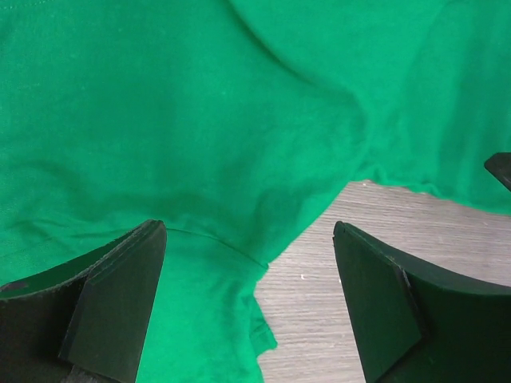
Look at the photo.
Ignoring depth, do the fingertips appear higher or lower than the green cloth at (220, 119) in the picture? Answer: Lower.
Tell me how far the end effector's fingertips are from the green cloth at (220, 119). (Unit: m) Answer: Approximately 0.08 metres.
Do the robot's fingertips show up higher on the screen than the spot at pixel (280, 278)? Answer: Yes.
